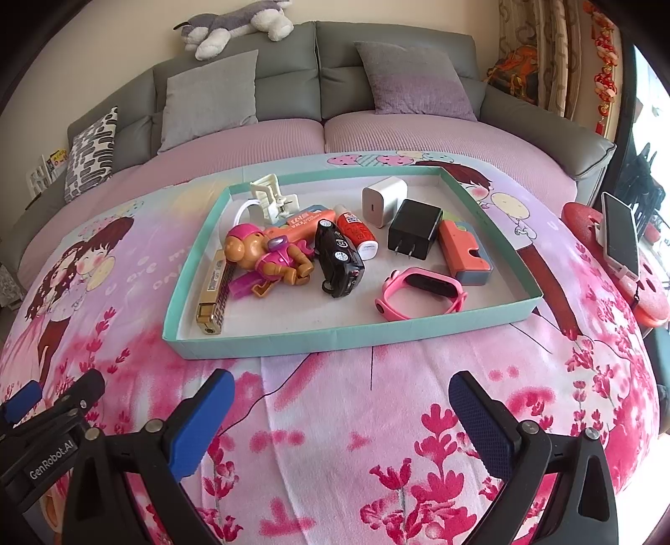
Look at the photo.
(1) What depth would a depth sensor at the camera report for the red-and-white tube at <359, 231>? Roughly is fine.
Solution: 0.22 m
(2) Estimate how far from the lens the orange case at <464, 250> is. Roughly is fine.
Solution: 0.20 m
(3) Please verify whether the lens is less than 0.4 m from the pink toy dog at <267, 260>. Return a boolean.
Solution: true
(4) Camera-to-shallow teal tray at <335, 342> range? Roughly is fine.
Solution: 0.16 m
